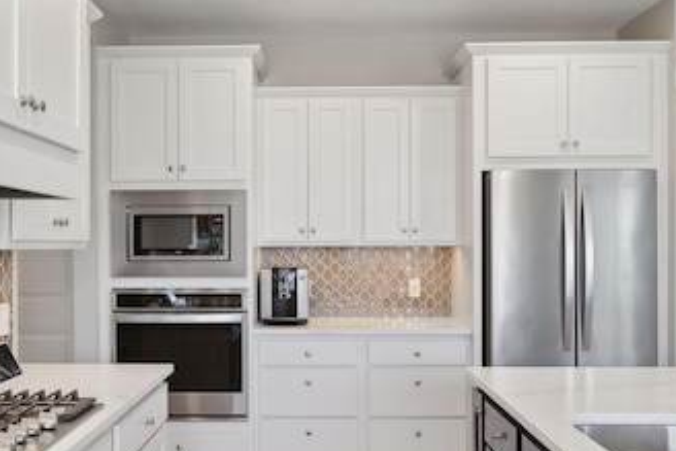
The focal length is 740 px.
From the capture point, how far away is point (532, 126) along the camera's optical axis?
4.04 meters

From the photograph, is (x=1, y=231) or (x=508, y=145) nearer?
(x=1, y=231)

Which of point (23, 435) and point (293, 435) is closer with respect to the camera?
point (23, 435)

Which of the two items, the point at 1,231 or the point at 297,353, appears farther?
the point at 297,353

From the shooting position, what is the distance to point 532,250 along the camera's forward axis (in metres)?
3.91

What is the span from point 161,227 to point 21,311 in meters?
0.96

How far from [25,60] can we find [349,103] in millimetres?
2729

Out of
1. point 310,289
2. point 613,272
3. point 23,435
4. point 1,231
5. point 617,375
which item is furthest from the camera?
point 310,289

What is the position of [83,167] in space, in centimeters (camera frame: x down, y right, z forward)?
(-18, -78, 223)

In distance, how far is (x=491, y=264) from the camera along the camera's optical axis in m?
3.91

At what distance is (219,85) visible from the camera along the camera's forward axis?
407 centimetres

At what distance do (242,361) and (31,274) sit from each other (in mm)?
1299

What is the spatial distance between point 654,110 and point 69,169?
3.15 meters

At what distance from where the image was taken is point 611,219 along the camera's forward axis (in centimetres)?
394

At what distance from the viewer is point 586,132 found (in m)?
4.03

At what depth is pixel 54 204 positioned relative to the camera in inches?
96.6

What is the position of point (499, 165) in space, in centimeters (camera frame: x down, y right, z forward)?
(-32, 87, 403)

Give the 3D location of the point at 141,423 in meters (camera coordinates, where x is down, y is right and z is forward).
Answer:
(0.66, -0.66, 2.40)

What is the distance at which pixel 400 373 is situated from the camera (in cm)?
405

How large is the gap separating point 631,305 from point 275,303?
1922 mm

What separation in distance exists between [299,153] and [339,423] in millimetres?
1560

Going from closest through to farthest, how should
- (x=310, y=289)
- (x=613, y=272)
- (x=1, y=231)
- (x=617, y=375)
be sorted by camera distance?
(x=1, y=231)
(x=617, y=375)
(x=613, y=272)
(x=310, y=289)

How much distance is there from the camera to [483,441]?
99.7 inches
